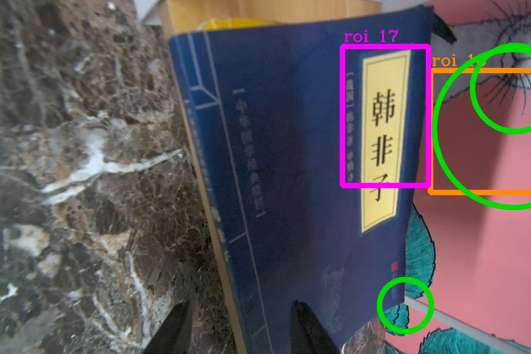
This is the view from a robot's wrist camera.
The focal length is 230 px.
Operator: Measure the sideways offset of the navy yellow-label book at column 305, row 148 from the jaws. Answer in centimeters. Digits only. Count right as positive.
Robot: 3.2
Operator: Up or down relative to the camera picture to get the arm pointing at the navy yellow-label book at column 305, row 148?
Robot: up
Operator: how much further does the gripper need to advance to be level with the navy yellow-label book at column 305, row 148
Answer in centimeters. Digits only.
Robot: 4.2
